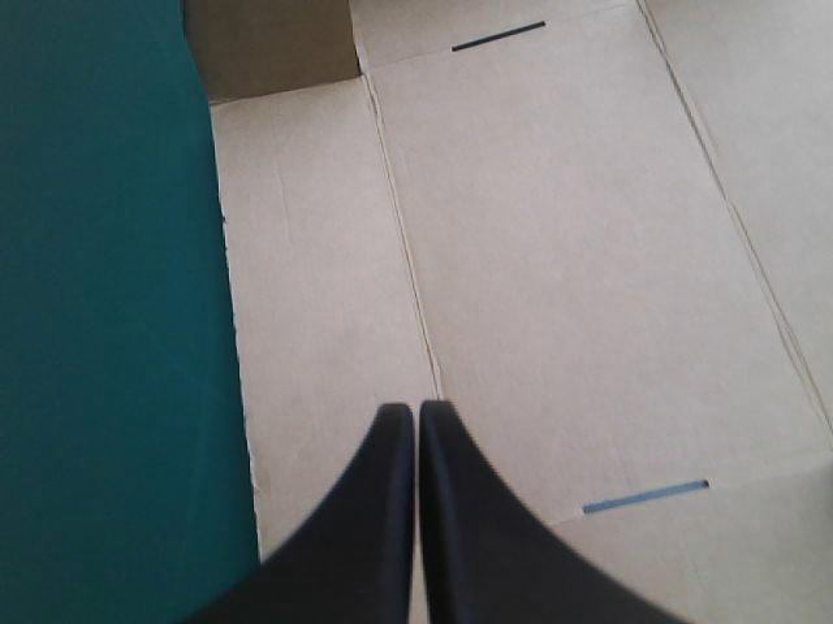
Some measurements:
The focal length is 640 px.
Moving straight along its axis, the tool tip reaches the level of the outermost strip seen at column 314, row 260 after 0.24 metres.
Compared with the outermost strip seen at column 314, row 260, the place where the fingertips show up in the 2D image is lower.
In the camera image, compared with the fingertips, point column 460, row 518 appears lower.
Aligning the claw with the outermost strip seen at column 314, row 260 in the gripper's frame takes 0.05 metres to the left and 0.04 metres down.
